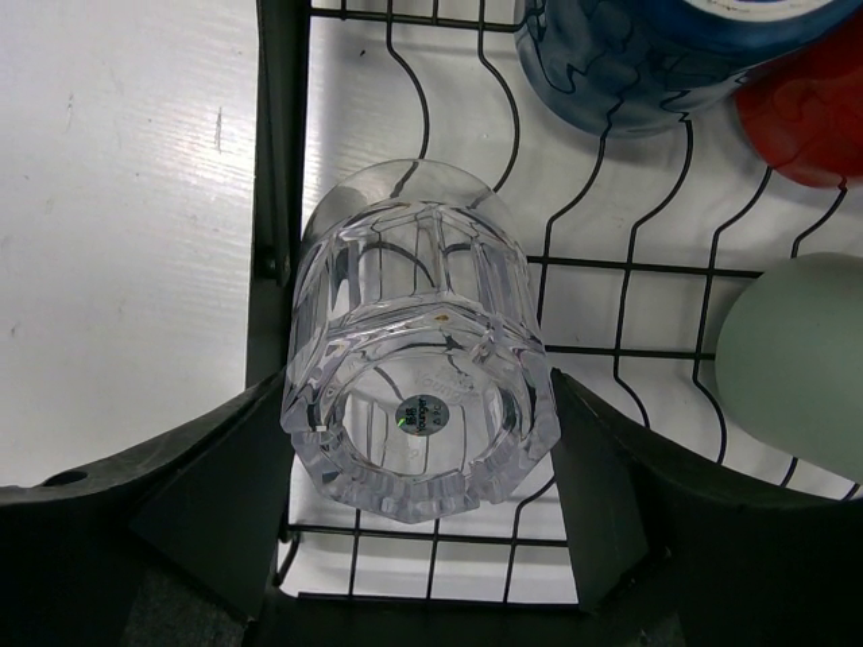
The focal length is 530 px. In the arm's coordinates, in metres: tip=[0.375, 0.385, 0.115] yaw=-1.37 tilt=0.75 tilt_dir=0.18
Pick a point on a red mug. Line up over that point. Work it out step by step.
Red mug: pixel (801, 113)
Where the gripper would land: (423, 386)
Offset right in the picture ≈ 0.132 m
Offset up in the picture ≈ 0.085 m
Picture right, in the arm's axes = (cos(yaw), sin(yaw)) = (cos(-1.37), sin(-1.37)) = (0.199, -0.980)
Picture up, in the arm's axes = (-sin(yaw), cos(yaw)) = (0.980, 0.199)
Move = offset right · picture right + offset up · picture up = 0.132 · (0.199, -0.980) + 0.085 · (0.980, 0.199) = (0.110, -0.112) m
New position = tip + move = (0.375, 0.385) + (0.110, -0.112) = (0.485, 0.273) m
Distance to move = √(0.110² + (-0.112)²) = 0.157 m
Lined up already (within 0.02 m)? 0.157 ≥ 0.02, so no
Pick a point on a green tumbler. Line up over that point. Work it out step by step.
Green tumbler: pixel (789, 351)
Where the gripper would land: (423, 386)
Offset right in the picture ≈ 0.130 m
Offset up in the picture ≈ 0.001 m
Picture right, in the arm's axes = (cos(yaw), sin(yaw)) = (cos(-1.37), sin(-1.37)) = (0.199, -0.980)
Picture up, in the arm's axes = (-sin(yaw), cos(yaw)) = (0.980, 0.199)
Move = offset right · picture right + offset up · picture up = 0.130 · (0.199, -0.980) + 0.001 · (0.980, 0.199) = (0.027, -0.127) m
New position = tip + move = (0.375, 0.385) + (0.027, -0.127) = (0.402, 0.258) m
Distance to move = √(0.027² + (-0.127)²) = 0.130 m
Lined up already (within 0.02 m)? 0.130 ≥ 0.02, so no
